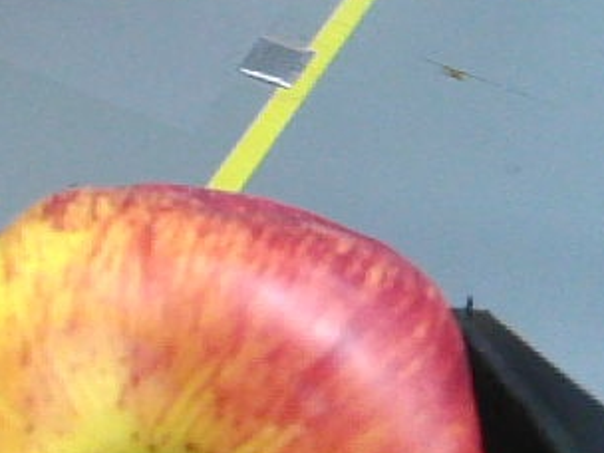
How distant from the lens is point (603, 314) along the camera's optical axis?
152.4 cm

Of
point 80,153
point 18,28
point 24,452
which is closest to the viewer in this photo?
point 24,452

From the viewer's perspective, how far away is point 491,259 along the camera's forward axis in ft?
5.19

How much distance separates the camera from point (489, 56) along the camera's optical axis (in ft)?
6.14

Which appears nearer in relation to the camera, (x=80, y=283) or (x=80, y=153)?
(x=80, y=283)

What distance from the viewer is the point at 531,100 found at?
1.80 metres

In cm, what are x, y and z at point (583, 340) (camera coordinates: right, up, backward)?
(39.8, -16.0, -149.7)

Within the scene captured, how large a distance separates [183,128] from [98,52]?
278 mm

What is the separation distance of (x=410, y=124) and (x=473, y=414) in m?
1.68

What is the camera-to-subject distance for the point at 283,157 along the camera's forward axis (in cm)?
170.8

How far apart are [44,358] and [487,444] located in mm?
45

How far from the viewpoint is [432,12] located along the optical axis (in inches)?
76.66

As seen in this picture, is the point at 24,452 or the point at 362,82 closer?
the point at 24,452

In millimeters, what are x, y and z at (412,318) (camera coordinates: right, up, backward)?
(11, -9, -102)

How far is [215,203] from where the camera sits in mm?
104

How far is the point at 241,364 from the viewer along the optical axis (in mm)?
93

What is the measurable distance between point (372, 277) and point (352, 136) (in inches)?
64.82

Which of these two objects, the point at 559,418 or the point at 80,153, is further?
the point at 80,153

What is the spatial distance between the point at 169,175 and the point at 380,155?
364mm

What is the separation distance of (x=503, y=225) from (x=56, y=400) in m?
1.57

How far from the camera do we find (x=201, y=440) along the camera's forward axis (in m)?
0.09

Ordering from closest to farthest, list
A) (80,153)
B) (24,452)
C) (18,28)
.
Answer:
(24,452), (80,153), (18,28)

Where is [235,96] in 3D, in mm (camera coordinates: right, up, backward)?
(-122, 240, -1799)
